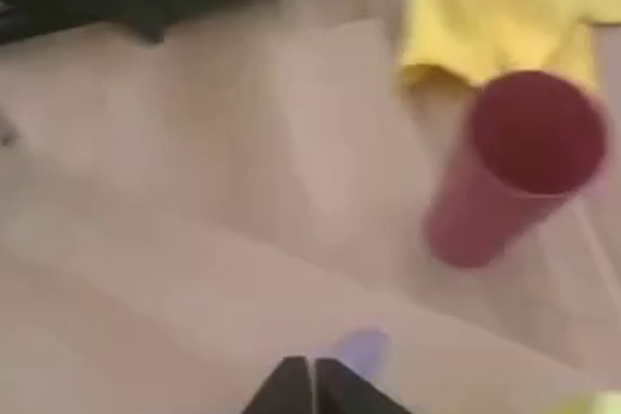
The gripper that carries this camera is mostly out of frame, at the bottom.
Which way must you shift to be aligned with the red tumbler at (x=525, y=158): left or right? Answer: right
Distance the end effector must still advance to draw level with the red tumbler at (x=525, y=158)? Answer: 279 millimetres
